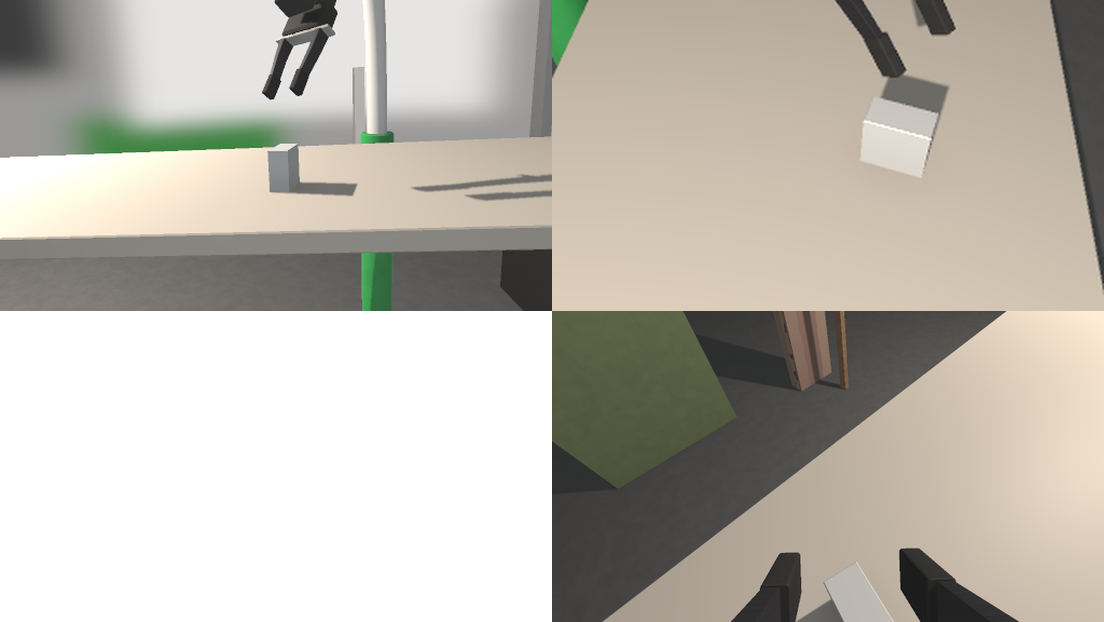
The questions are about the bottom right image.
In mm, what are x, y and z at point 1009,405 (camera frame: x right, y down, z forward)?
(295, -100, 411)

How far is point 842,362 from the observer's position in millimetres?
1669

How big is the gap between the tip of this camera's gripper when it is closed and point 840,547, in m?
0.17

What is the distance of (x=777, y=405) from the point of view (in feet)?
5.89

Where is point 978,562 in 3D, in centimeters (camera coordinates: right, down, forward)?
(16.1, 10.2, 27.2)

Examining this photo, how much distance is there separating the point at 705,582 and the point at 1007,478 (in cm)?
39.3

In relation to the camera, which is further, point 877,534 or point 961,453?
point 961,453

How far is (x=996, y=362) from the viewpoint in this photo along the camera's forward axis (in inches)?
19.01

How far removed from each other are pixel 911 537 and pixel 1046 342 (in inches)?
20.32

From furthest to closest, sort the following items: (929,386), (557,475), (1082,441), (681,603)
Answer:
(557,475)
(929,386)
(1082,441)
(681,603)

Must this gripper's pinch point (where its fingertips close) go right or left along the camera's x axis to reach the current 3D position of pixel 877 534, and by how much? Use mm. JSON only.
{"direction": "right", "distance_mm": 47}

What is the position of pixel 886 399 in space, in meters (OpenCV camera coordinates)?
(0.390, -0.448, 1.703)

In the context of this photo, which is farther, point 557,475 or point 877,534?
point 557,475

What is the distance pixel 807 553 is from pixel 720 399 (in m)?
1.56

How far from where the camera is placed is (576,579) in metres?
1.17

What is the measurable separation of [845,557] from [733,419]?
1.67 meters

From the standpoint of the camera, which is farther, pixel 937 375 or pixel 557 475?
pixel 557 475

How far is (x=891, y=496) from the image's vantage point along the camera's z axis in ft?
1.09

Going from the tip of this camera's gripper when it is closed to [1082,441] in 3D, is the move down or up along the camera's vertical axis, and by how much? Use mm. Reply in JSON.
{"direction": "up", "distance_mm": 89}

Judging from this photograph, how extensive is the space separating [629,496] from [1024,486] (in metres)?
1.76

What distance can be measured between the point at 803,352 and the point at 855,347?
2.185 ft

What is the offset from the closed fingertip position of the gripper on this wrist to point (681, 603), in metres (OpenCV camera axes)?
(-0.173, 0.096, 0.149)

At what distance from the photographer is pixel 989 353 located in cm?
50.5

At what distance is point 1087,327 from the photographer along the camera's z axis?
52.2cm

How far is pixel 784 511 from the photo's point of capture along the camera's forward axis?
13.24 inches

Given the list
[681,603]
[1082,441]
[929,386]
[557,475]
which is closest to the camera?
[681,603]

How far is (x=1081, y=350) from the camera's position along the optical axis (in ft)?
1.57
